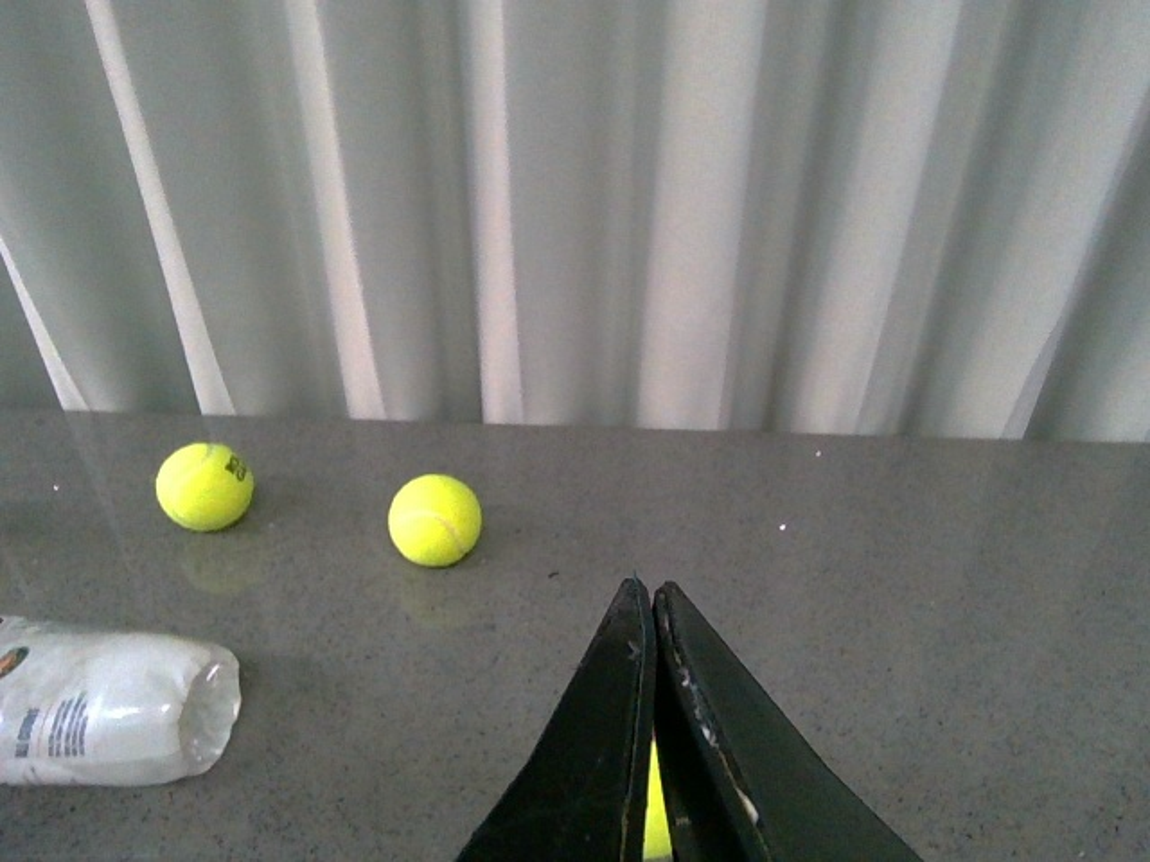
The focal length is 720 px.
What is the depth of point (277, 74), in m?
0.589
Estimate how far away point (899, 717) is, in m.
0.423
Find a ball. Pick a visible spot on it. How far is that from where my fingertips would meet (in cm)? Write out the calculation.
Where the fingertips would meet: at (631, 600), depth ≈ 10.0 cm
Ball: at (433, 516), depth ≈ 50.9 cm
Forward = object depth - fingertip depth = 50.9 - 10.0 = 40.9 cm
Right of the fingertips ≈ -10.8 cm
Down from the fingertips ≈ 3.2 cm
Distance = √(forward² + right² + down²) = √(40.9² + (-10.8)² + 3.2²) = 42.4 cm
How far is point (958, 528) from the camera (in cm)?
58.5
